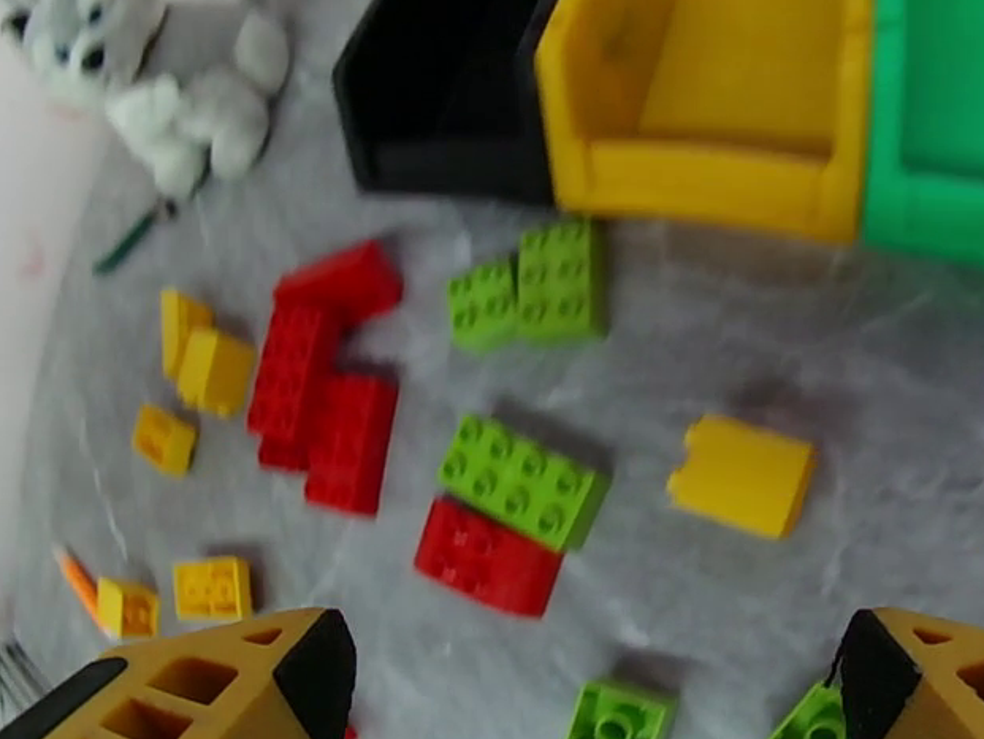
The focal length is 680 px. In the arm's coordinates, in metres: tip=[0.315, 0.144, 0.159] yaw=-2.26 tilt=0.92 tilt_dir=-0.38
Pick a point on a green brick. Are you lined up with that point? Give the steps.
Green brick: pixel (536, 490)
Spot straight below the gripper: (752, 602)
Error right in the picture ≈ -0.077 m
Error up in the picture ≈ 0.046 m
Picture right, in the arm's axes = (cos(yaw), sin(yaw)) = (cos(-2.26), sin(-2.26)) = (-0.636, -0.772)
Picture up, in the arm's axes = (-sin(yaw), cos(yaw)) = (0.772, -0.636)
Move = error right × picture right + error up × picture up = -0.077 × (-0.636, -0.772) + 0.046 × (0.772, -0.636) = (0.084, 0.030) m
Goal = tip + move = (0.315, 0.144) + (0.084, 0.030) = (0.399, 0.174) m
Length of the move = √(0.084² + 0.030²) = 0.089 m
Lined up (within 0.02 m)? 0.089 ≥ 0.02, so no
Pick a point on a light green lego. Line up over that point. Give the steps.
Light green lego: pixel (558, 267)
Spot straight below the gripper: (752, 602)
Error right in the picture ≈ -0.067 m
Error up in the picture ≈ 0.134 m
Picture right, in the arm's axes = (cos(yaw), sin(yaw)) = (cos(-2.26), sin(-2.26)) = (-0.636, -0.772)
Picture up, in the arm's axes = (-sin(yaw), cos(yaw)) = (0.772, -0.636)
Move = error right × picture right + error up × picture up = -0.067 × (-0.636, -0.772) + 0.134 × (0.772, -0.636) = (0.146, -0.034) m
Goal = tip + move = (0.315, 0.144) + (0.146, -0.034) = (0.461, 0.110) m
Length of the move = √(0.146² + (-0.034)²) = 0.150 m
Already lined up (within 0.02 m)? 0.150 ≥ 0.02, so no
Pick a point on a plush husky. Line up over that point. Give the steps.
Plush husky: pixel (184, 76)
Spot straight below the gripper: (752, 602)
Error right in the picture ≈ -0.319 m
Error up in the picture ≈ 0.301 m
Picture right, in the arm's axes = (cos(yaw), sin(yaw)) = (cos(-2.26), sin(-2.26)) = (-0.636, -0.772)
Picture up, in the arm's axes = (-sin(yaw), cos(yaw)) = (0.772, -0.636)
Move = error right × picture right + error up × picture up = -0.319 × (-0.636, -0.772) + 0.301 × (0.772, -0.636) = (0.435, 0.055) m
Goal = tip + move = (0.315, 0.144) + (0.435, 0.055) = (0.750, 0.199) m
Length of the move = √(0.435² + 0.055²) = 0.438 m
Already lined up (within 0.02 m)? 0.438 ≥ 0.02, so no
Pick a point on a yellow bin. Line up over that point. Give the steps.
Yellow bin: pixel (702, 56)
Spot straight below the gripper: (752, 602)
Error right in the picture ≈ 0.000 m
Error up in the picture ≈ 0.244 m
Picture right, in the arm's axes = (cos(yaw), sin(yaw)) = (cos(-2.26), sin(-2.26)) = (-0.636, -0.772)
Picture up, in the arm's axes = (-sin(yaw), cos(yaw)) = (0.772, -0.636)
Move = error right × picture right + error up × picture up = 0.000 × (-0.636, -0.772) + 0.244 × (0.772, -0.636) = (0.188, -0.155) m
Goal = tip + move = (0.315, 0.144) + (0.188, -0.155) = (0.503, -0.011) m
Length of the move = √(0.188² + (-0.155)²) = 0.244 m
Already lined up (within 0.02 m)? 0.244 ≥ 0.02, so no
